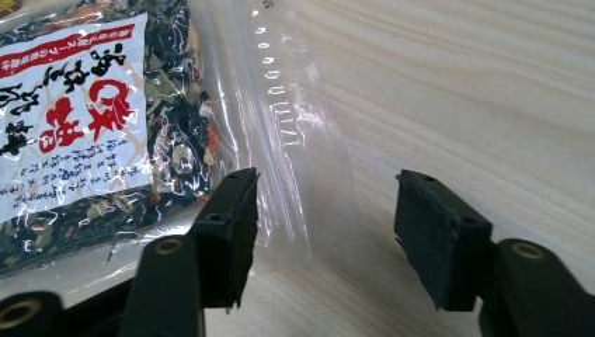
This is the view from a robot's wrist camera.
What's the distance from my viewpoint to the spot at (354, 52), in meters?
Approximately 0.146 meters
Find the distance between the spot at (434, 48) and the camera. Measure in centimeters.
Approximately 13.9 centimeters
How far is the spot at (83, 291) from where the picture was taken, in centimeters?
Approximately 13.4 centimeters
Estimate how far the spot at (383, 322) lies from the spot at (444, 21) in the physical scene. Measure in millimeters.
Approximately 134 millimeters
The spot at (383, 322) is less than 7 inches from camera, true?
Yes
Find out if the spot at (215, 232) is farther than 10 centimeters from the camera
No
